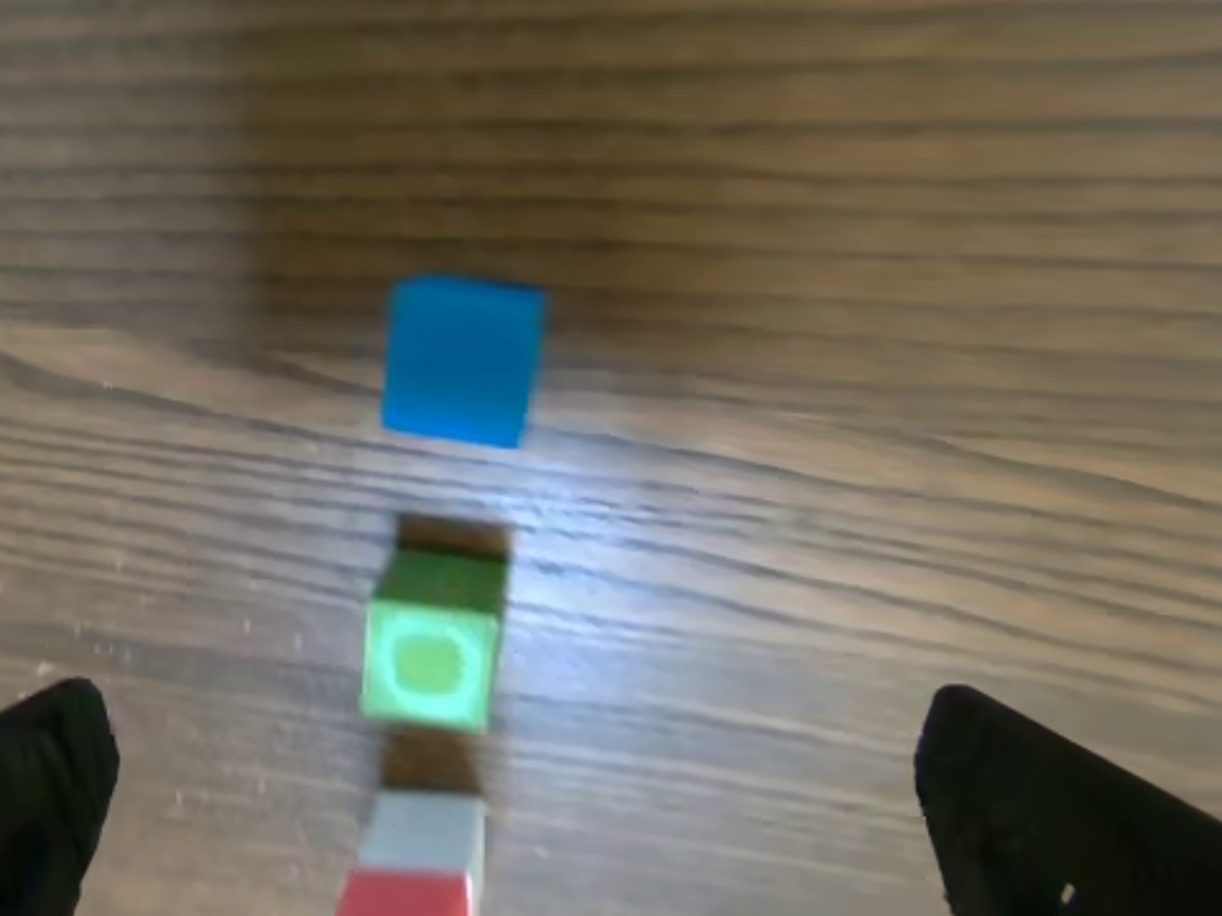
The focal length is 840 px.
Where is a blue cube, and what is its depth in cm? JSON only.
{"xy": [463, 358], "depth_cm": 14.7}
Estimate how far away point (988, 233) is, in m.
0.164
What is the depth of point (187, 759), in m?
0.209
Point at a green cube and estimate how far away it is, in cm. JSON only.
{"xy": [434, 657], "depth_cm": 16.5}
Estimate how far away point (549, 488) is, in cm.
18.2
